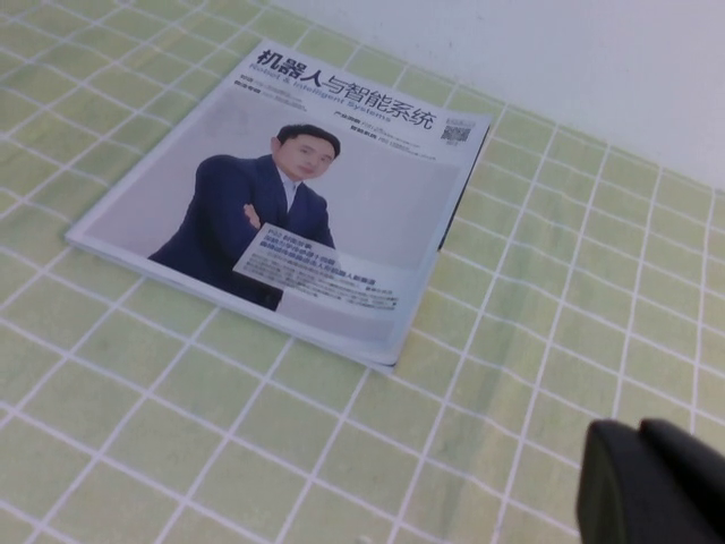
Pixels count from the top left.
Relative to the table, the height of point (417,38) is 0.02 m.
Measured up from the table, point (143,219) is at 0.00 m.
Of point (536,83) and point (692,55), point (692,55) is higher.
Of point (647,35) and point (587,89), point (647,35) is higher.
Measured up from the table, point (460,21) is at 0.05 m.
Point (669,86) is 0.07 m above the table.
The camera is 0.33 m above the table.
